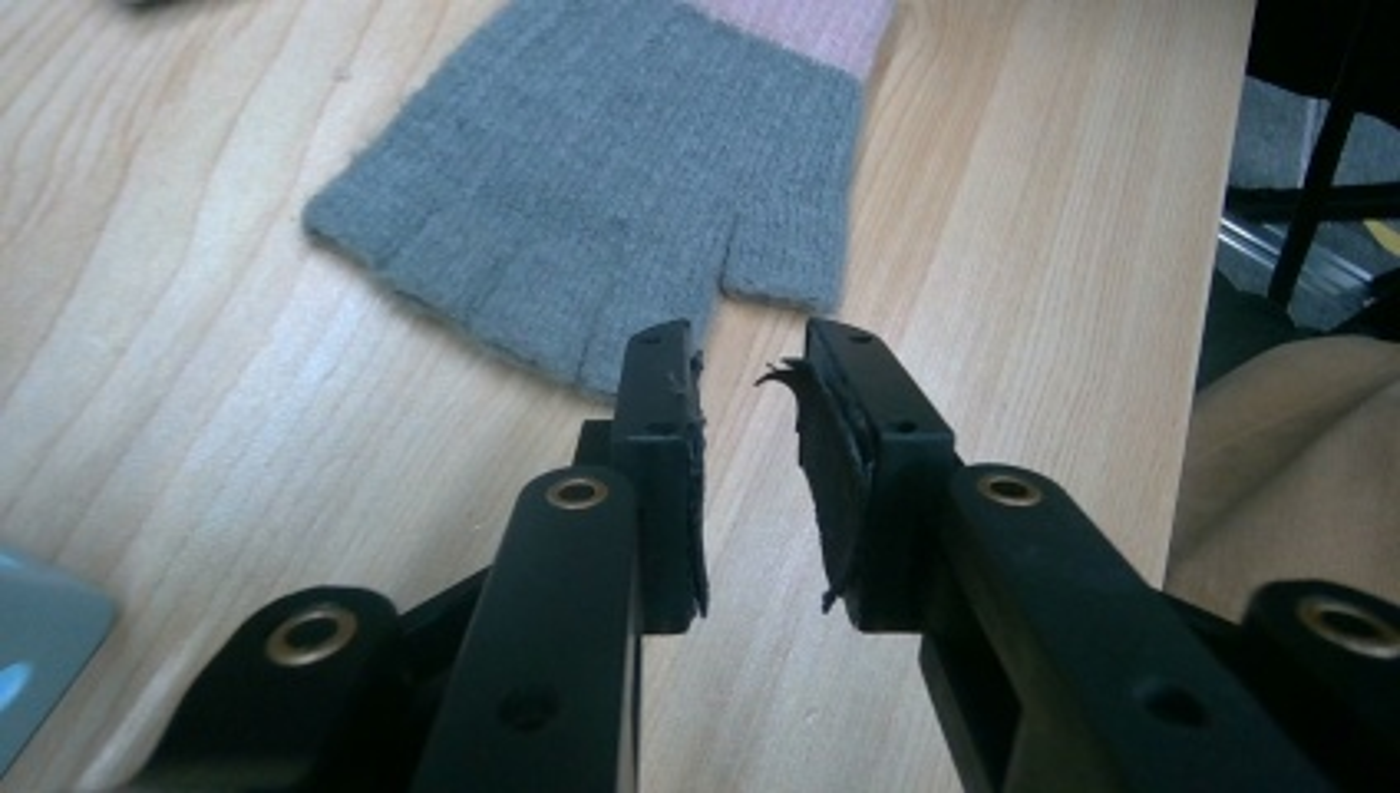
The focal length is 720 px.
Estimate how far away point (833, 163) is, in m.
0.193
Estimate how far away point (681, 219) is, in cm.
17.7
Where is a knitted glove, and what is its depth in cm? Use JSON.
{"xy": [605, 173], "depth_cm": 17.7}
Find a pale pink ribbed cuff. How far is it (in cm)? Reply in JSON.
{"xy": [837, 41], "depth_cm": 20.8}
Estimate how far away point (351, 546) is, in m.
0.139
